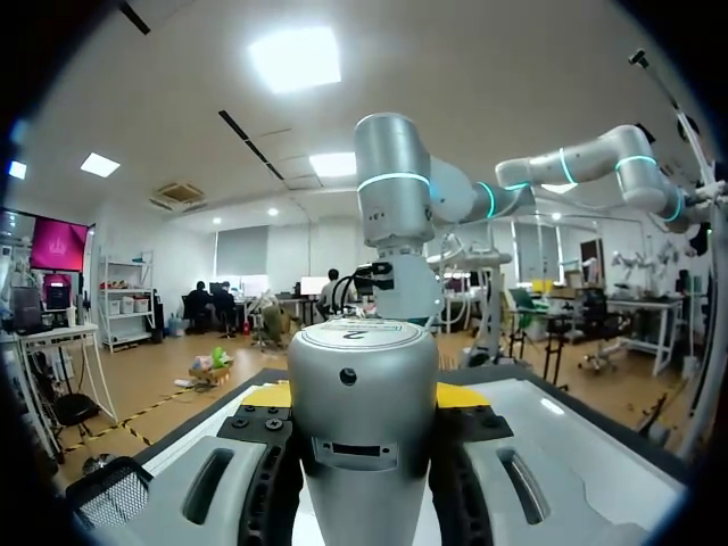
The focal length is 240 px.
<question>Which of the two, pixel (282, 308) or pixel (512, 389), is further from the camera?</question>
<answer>pixel (282, 308)</answer>
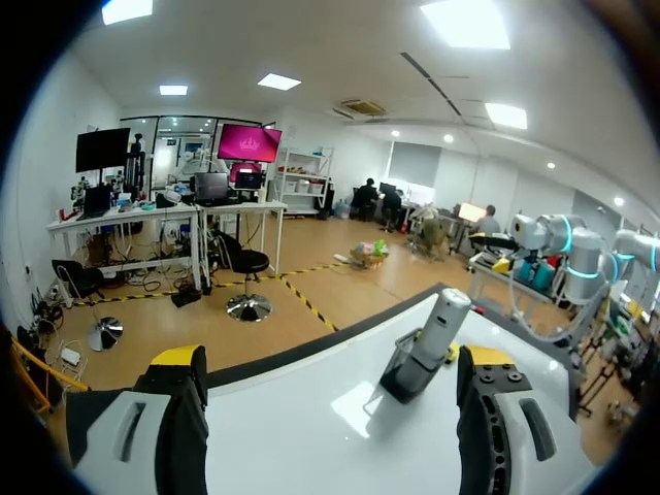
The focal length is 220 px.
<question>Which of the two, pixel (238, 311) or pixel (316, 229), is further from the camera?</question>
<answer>pixel (316, 229)</answer>
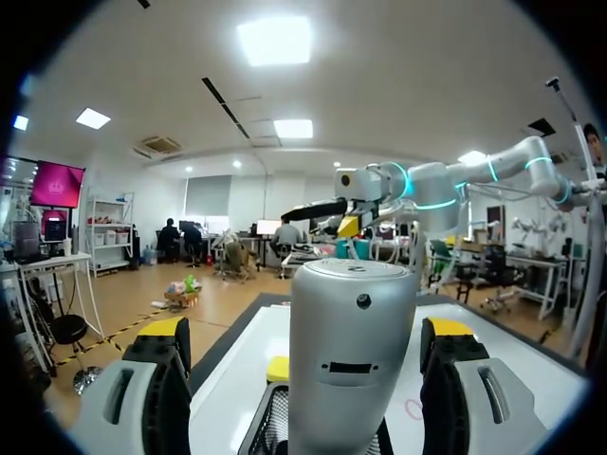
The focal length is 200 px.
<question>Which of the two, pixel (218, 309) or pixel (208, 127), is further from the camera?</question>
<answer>pixel (208, 127)</answer>
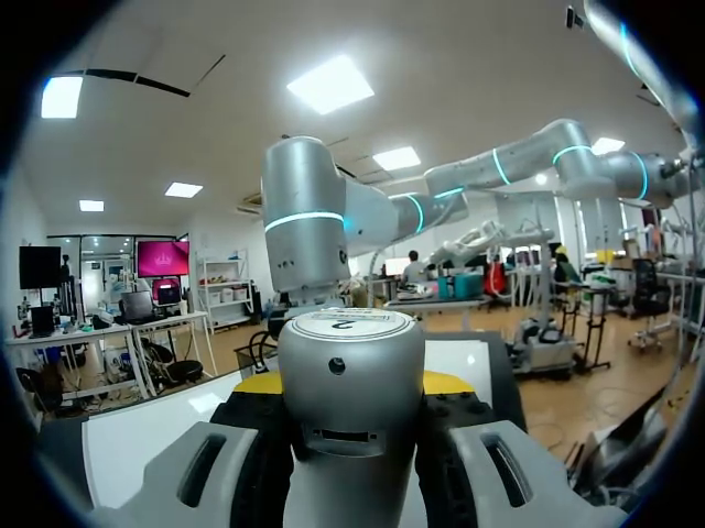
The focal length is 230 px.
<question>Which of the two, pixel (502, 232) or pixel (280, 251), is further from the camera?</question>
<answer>pixel (502, 232)</answer>
